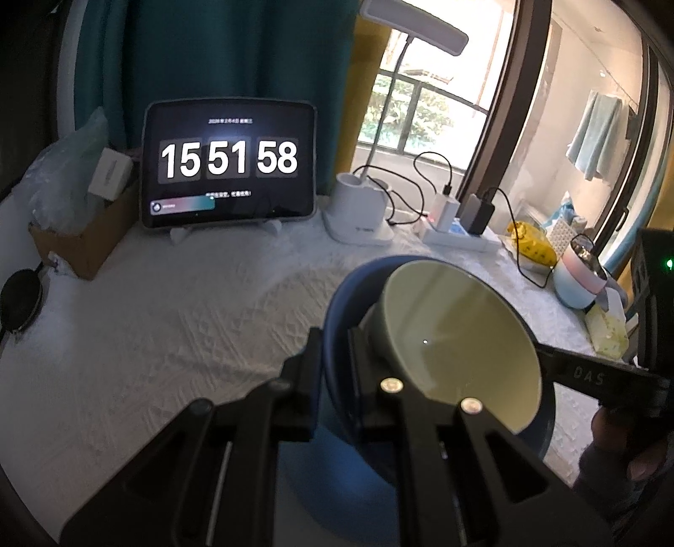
Quick check: how far is the pale green bowl at pixel <464, 345> from the spot at <171, 103>? Tell me briefly.
Around 415 millimeters.
From this vantage point, how far off is the white tablecloth at pixel <169, 337>? Tell me briefly.
Close to 194 millimeters.
Given the spot at <485, 86> and the tablet clock at pixel <230, 164>, return the one farther from the camera. Tell me briefly.
Looks like the spot at <485, 86>.
What's the depth of the spot at <324, 146> in this frame? Tell me briefly.
Around 361 millimeters.
Work out whether the pale green bowl at pixel <464, 345> or the spot at <241, 471> is the more distant one. Tell me briefly.
The pale green bowl at pixel <464, 345> is the more distant one.
What's the range from the camera to the spot at <506, 309>? Tell me briefly.
Roughly 151 millimeters from the viewpoint.
How far is the spot at <519, 345> from me, looking through this camera? Tell me briefly.
Close to 136 millimeters.
